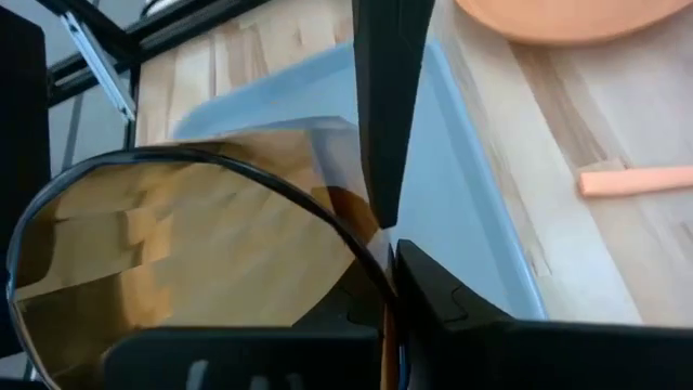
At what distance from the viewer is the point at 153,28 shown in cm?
58.2

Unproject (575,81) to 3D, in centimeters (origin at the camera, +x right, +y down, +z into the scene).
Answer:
(21.1, -10.9, 32.7)

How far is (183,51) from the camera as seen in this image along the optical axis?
1.913 ft

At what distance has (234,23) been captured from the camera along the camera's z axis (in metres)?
0.562

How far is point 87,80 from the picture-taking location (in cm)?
57.9

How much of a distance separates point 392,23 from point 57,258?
115 mm

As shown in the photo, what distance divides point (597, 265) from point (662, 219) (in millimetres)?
60

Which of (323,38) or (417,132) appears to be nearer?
(417,132)

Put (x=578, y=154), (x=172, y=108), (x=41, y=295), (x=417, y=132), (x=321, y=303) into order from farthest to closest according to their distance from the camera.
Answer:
(x=172, y=108)
(x=417, y=132)
(x=578, y=154)
(x=41, y=295)
(x=321, y=303)

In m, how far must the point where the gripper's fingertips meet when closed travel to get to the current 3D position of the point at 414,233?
0.223

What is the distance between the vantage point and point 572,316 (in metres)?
0.266

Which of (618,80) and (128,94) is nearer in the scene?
(618,80)

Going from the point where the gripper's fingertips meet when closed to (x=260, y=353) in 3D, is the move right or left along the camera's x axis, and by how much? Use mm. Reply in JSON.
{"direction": "left", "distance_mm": 19}

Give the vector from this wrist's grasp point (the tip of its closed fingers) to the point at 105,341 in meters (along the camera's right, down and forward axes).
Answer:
(-0.091, 0.028, 0.003)

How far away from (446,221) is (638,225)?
0.480ft

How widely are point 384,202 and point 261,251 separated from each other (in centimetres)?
4.8

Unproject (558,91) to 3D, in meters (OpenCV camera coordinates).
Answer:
(0.196, -0.101, 0.330)

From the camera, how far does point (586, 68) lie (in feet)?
1.074

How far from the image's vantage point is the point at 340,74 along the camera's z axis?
0.436 meters

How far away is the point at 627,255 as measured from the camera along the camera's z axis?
10.47 inches

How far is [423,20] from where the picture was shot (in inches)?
3.36

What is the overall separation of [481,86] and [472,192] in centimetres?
12.1

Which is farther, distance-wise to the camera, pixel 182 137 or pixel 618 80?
pixel 182 137

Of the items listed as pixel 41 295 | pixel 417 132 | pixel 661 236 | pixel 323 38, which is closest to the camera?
pixel 41 295

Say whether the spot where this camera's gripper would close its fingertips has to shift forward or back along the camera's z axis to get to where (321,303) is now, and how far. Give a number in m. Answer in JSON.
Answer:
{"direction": "back", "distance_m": 0.043}

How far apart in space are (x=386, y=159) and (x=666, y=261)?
0.283 metres

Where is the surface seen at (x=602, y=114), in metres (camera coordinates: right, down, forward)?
(0.223, -0.074, 0.308)
